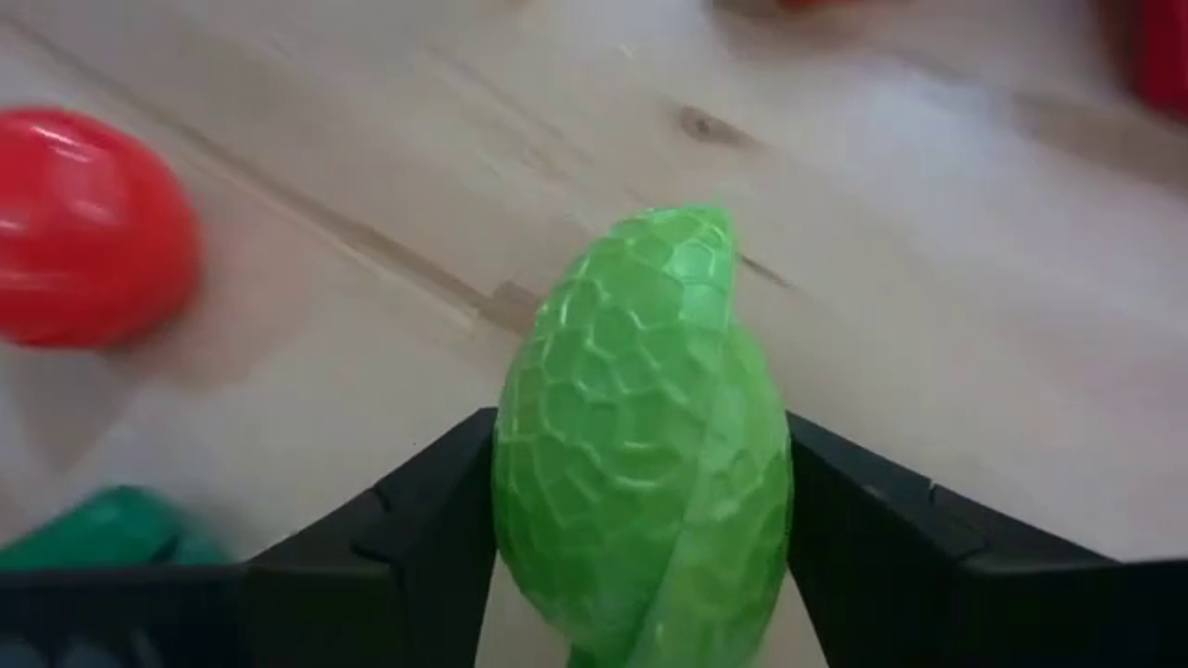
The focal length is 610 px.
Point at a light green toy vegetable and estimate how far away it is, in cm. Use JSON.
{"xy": [645, 472], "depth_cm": 7.4}
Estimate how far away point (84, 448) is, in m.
0.149
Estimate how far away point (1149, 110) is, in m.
0.145
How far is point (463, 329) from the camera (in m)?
0.147
